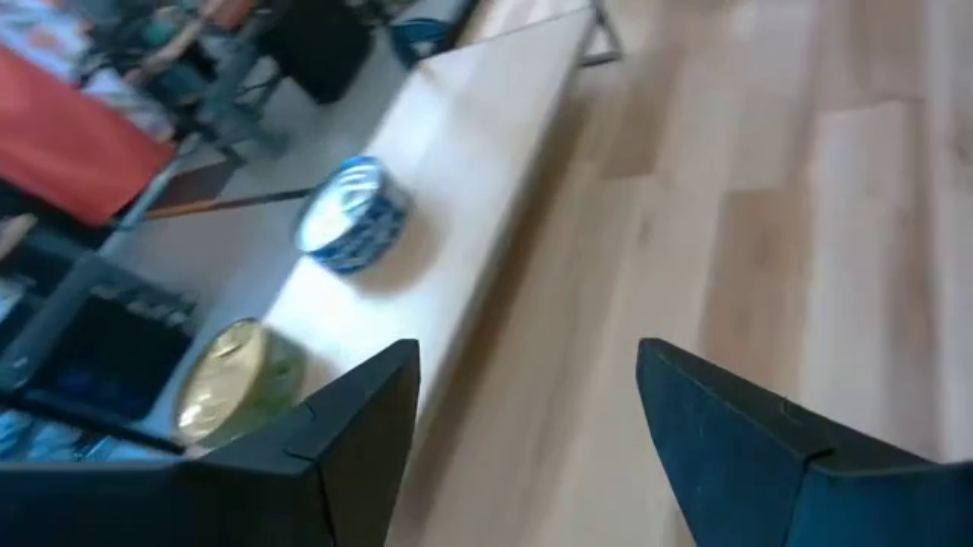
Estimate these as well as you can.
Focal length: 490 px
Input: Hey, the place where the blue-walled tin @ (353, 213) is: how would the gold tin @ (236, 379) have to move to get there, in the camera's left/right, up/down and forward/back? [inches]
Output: right: 2.6 inches, up: 4.2 inches, forward: 1.2 inches
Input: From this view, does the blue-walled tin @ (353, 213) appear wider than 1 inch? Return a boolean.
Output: true
